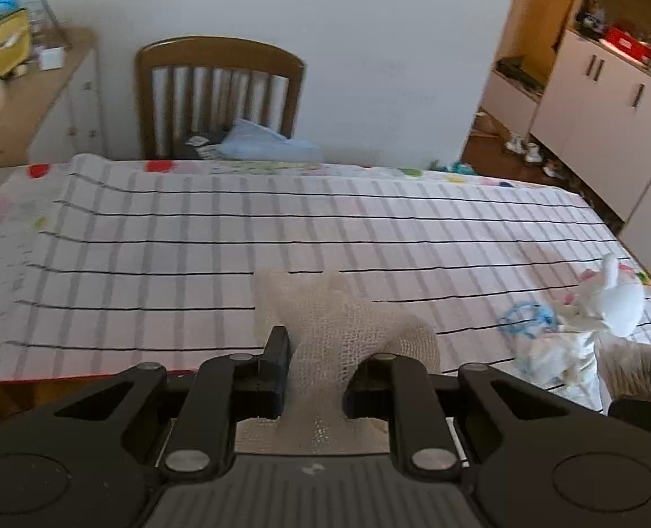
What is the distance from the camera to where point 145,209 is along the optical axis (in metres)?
0.477

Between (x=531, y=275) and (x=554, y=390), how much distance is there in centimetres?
18.4

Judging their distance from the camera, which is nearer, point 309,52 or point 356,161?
point 309,52

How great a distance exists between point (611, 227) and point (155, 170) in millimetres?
2445

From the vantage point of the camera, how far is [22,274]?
0.367 m

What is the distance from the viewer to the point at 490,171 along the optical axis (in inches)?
92.61

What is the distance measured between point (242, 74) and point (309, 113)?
0.915 feet

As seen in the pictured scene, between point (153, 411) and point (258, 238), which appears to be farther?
point (258, 238)

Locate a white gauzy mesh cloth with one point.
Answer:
[344,329]

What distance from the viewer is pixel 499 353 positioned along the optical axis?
0.421m

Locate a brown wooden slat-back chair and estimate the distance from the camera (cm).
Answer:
[221, 99], 107.3 cm

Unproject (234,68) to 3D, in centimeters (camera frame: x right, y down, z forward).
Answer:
(-23.3, -50.2, 98.5)

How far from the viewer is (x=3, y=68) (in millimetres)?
608

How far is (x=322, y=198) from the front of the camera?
0.558 metres

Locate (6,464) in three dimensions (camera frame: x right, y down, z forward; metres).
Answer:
(-0.050, 0.033, 0.047)

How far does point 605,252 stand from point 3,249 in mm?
885

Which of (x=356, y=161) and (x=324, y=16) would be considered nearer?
(x=324, y=16)

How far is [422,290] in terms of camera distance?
47.0 cm

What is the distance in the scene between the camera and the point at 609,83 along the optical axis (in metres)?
1.829
